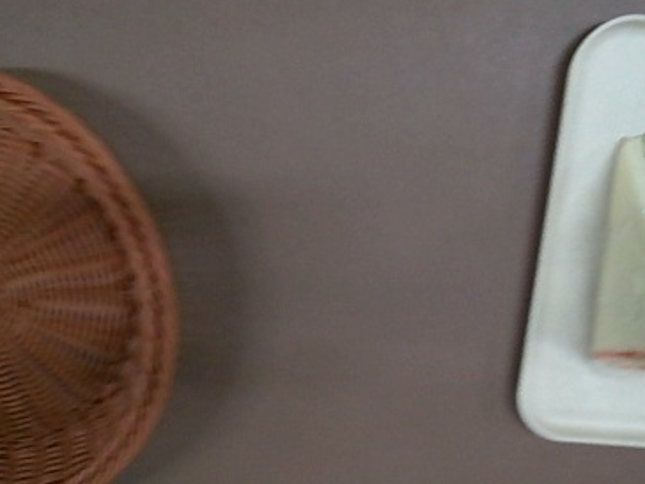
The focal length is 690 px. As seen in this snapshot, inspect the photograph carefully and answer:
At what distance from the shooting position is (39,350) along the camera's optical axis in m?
0.449

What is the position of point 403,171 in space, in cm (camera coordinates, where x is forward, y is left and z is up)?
(43.4, -5.0, 4.3)

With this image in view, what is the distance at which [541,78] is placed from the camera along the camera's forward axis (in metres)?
0.423

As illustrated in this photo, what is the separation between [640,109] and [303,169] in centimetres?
20.4

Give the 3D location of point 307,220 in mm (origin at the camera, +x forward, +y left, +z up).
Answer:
(441, 10, 13)

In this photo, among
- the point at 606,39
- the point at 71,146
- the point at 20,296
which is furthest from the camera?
the point at 20,296

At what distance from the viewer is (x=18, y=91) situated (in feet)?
1.257

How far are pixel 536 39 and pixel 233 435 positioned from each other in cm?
31.8

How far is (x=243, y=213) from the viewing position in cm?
44.1

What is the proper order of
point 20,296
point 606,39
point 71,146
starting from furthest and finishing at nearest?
1. point 20,296
2. point 606,39
3. point 71,146

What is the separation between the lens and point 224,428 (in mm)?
466

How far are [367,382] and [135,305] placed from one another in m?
0.161

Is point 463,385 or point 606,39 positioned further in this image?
point 463,385

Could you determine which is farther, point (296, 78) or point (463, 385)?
point (463, 385)

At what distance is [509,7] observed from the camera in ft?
1.367

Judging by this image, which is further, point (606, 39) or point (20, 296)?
point (20, 296)

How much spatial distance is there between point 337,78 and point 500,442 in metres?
0.263

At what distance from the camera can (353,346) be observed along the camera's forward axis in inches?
17.89

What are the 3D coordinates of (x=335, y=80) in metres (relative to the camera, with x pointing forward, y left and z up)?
(0.426, -0.008, 0.096)

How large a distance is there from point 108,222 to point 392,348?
7.85 inches

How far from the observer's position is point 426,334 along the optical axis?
1.481ft

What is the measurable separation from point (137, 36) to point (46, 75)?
0.203 ft

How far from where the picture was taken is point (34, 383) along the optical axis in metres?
0.452
